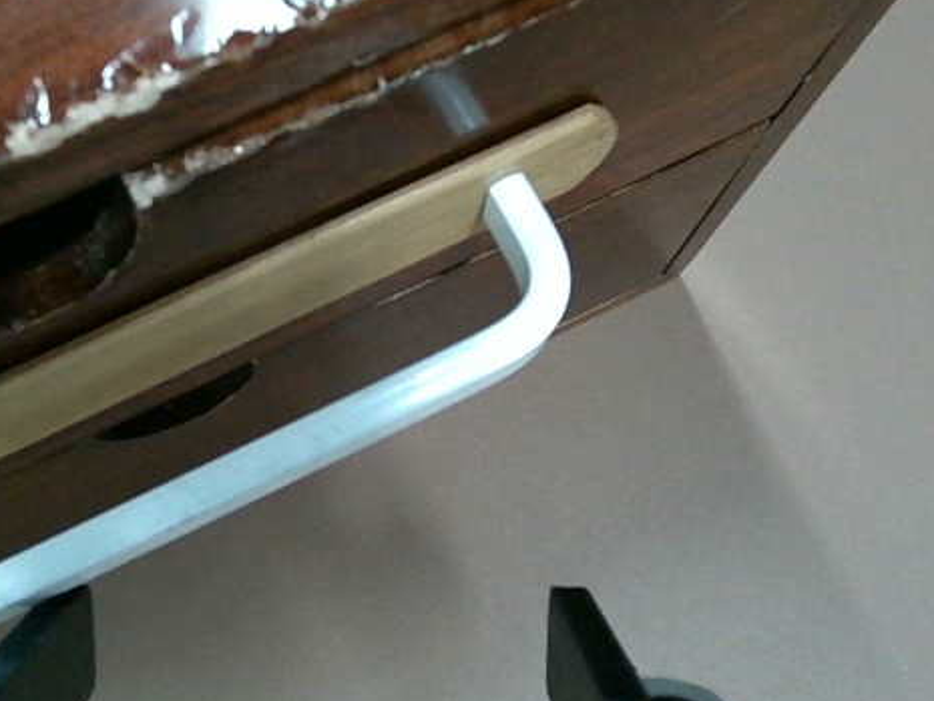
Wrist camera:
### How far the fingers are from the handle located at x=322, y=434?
~5.6 cm.

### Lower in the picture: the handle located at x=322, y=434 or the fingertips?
The fingertips.

